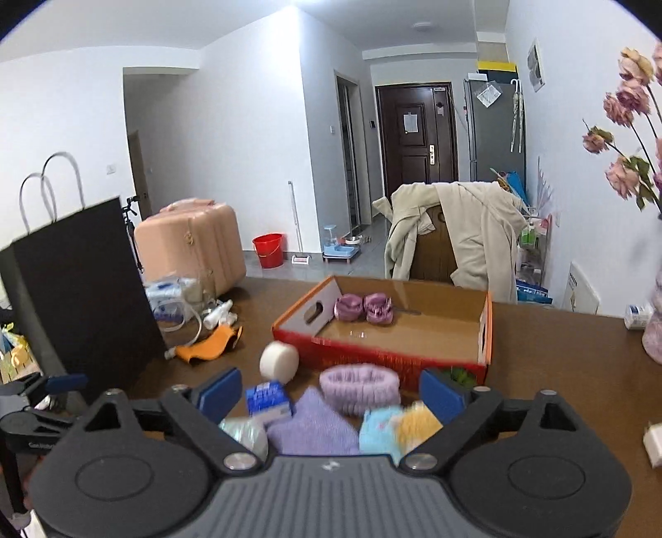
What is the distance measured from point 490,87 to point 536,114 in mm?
700

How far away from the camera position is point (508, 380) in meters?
0.396

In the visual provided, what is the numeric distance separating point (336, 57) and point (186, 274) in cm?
345.1

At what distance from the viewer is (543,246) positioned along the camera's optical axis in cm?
163.1

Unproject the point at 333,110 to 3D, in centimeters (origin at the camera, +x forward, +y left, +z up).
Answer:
(289.4, -0.3, 204.7)

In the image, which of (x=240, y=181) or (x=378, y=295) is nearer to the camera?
(x=378, y=295)

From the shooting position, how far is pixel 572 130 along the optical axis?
95.3 centimetres

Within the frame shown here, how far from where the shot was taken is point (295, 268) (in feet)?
9.721

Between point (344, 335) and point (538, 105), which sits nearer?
point (344, 335)

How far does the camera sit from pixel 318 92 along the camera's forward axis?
8.415 ft

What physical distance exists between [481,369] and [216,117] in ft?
11.492

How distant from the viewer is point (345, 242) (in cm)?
312.1

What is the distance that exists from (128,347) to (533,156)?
2.679 meters

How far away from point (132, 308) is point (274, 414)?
35.7 cm

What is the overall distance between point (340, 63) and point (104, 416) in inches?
157.00

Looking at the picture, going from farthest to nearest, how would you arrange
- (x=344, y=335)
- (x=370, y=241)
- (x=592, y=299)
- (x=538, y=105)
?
(x=370, y=241)
(x=538, y=105)
(x=592, y=299)
(x=344, y=335)

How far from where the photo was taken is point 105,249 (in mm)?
425

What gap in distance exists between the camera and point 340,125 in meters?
3.099

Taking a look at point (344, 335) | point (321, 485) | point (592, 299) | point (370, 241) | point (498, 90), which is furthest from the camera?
point (370, 241)

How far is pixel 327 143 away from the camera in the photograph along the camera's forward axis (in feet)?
9.456

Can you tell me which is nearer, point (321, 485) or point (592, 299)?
point (321, 485)

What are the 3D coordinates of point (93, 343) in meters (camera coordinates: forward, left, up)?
(0.390, 0.393, -0.072)

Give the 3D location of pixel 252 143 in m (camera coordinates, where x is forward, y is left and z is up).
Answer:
(2.758, 0.812, 1.573)
